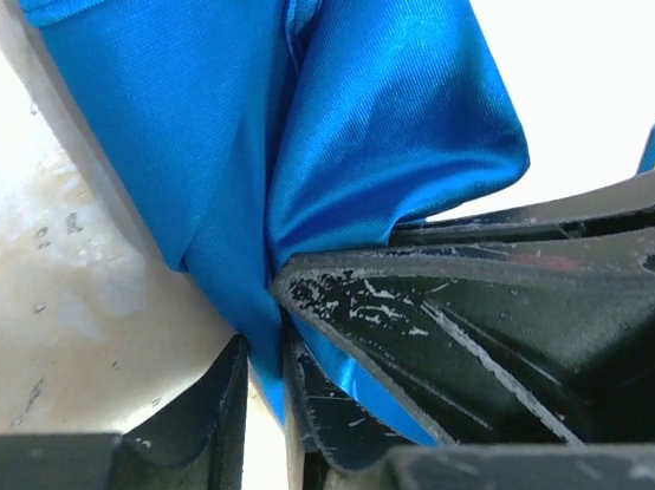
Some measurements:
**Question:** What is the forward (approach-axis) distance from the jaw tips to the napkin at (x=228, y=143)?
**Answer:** 15 mm.

